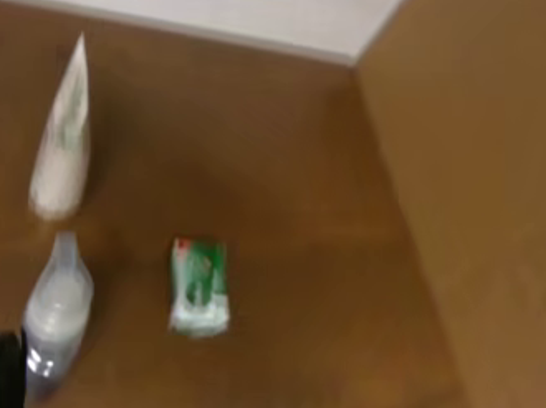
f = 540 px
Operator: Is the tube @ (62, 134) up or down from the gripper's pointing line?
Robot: down
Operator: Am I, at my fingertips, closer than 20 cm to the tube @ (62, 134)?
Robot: no
